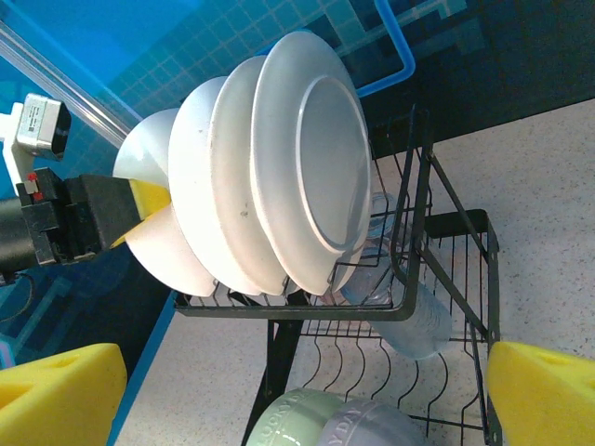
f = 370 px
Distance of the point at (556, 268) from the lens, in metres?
Approximately 0.423 metres.
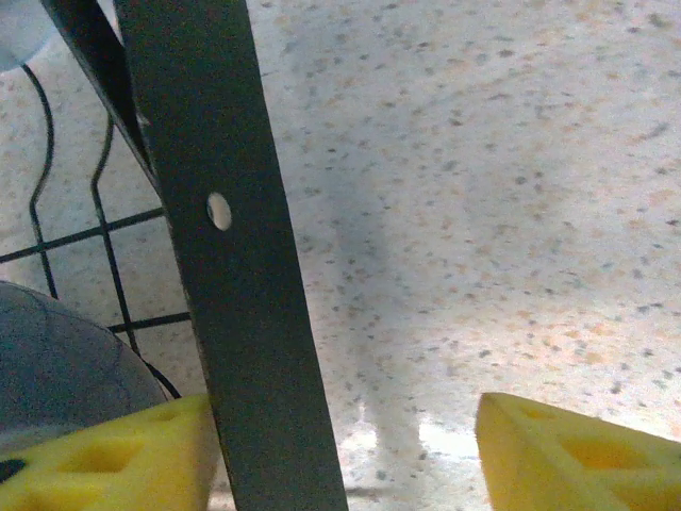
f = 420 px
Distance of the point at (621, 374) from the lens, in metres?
Approximately 0.116 metres.
